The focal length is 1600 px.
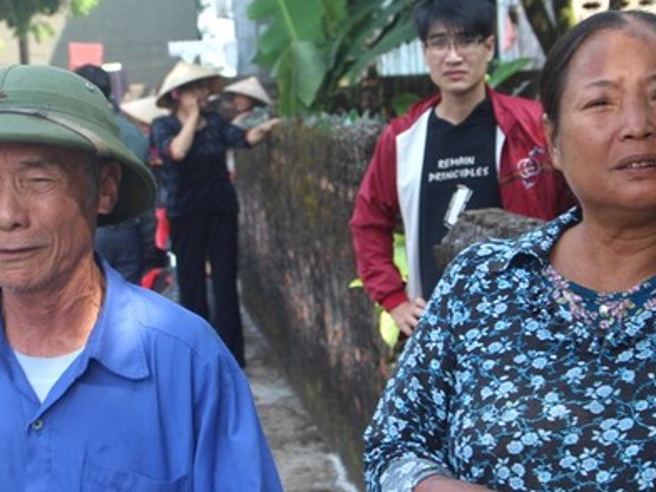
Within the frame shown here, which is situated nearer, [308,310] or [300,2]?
[308,310]

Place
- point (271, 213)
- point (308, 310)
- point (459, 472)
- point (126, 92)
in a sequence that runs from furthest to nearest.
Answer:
point (126, 92)
point (271, 213)
point (308, 310)
point (459, 472)

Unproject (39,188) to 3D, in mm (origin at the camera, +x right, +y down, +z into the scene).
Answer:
(-494, -99, 2735)

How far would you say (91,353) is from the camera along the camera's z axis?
266 cm

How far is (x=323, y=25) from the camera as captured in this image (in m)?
13.2

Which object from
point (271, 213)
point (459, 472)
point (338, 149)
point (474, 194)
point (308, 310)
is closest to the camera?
point (459, 472)

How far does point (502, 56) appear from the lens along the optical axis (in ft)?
52.3

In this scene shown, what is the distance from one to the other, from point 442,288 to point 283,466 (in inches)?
228

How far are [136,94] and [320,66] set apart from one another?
16469 millimetres

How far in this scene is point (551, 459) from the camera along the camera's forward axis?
7.90 feet

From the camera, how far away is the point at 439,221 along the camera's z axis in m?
5.49

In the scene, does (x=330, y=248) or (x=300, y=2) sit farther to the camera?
(x=300, y=2)

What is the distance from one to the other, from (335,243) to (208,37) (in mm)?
25722

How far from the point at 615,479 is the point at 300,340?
24.6ft

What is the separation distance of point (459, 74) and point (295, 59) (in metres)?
7.10

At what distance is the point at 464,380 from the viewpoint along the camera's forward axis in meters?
2.55

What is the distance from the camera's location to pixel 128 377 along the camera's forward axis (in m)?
2.65

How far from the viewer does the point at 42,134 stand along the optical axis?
263 cm

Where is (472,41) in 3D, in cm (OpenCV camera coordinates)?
(50, -71, 551)

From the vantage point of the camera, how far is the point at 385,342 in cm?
641

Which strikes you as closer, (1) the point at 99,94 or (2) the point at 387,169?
(1) the point at 99,94

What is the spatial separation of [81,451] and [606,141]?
0.98 m

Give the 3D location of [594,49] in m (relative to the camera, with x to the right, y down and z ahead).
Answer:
(0.44, -0.32, 2.61)
